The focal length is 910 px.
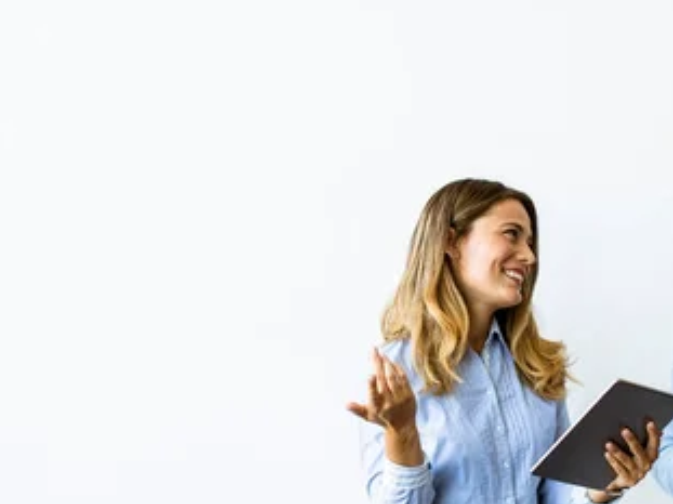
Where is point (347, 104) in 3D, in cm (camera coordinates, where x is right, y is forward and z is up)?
(3, 242, 38)

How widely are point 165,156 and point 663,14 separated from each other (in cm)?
135

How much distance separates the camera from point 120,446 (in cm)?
243

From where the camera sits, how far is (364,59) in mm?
2422

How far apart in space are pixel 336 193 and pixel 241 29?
0.52m

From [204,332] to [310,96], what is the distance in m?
0.68

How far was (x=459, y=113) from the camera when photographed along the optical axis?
2361 millimetres

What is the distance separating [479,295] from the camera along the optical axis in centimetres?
181

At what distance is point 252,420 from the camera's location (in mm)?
2370

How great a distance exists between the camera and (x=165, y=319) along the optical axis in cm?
244

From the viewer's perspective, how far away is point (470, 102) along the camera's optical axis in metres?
2.36

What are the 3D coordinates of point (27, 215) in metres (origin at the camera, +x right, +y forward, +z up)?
(-0.83, 2.53, 0.10)

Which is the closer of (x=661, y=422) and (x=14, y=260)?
(x=661, y=422)

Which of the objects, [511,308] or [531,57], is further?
[531,57]

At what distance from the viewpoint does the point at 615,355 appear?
223 centimetres

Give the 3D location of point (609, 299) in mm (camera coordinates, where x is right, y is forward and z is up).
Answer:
(691, 2241, -120)

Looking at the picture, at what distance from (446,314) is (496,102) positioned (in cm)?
79

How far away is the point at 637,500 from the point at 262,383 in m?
1.00

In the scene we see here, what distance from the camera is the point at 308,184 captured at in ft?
7.90

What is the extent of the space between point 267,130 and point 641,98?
3.21ft

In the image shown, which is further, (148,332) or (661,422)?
(148,332)
